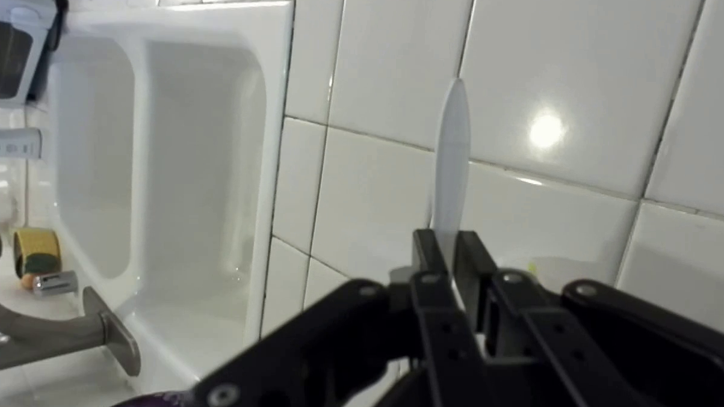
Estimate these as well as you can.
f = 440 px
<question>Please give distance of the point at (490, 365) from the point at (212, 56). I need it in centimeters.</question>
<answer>approximately 68.5 centimetres</answer>
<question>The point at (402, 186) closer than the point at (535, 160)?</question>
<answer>nope</answer>
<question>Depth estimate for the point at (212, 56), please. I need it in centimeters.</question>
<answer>approximately 67.5 centimetres</answer>
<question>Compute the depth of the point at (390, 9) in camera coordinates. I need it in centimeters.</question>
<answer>approximately 30.1 centimetres</answer>
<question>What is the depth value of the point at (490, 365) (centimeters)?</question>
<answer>approximately 9.3 centimetres</answer>
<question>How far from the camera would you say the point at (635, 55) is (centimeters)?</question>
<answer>approximately 20.4 centimetres</answer>
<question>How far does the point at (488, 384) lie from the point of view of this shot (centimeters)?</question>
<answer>approximately 7.7 centimetres</answer>
